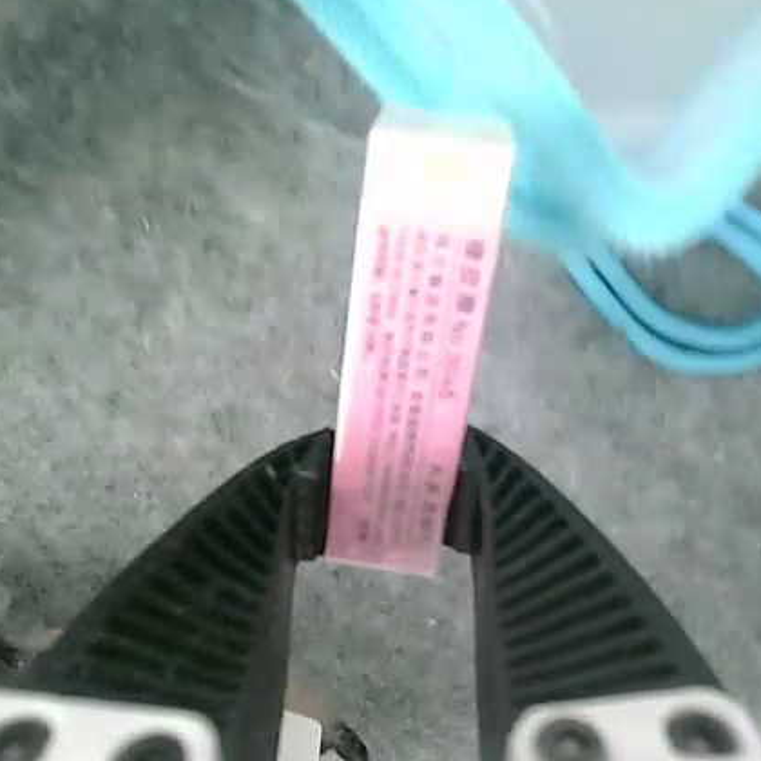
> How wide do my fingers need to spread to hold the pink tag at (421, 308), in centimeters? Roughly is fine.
roughly 2cm
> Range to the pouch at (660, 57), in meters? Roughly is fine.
roughly 0.21m
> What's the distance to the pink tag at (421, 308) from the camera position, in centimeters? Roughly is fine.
roughly 11cm
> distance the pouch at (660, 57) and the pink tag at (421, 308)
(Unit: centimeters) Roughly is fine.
roughly 13cm
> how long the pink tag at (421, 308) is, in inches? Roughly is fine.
roughly 3in
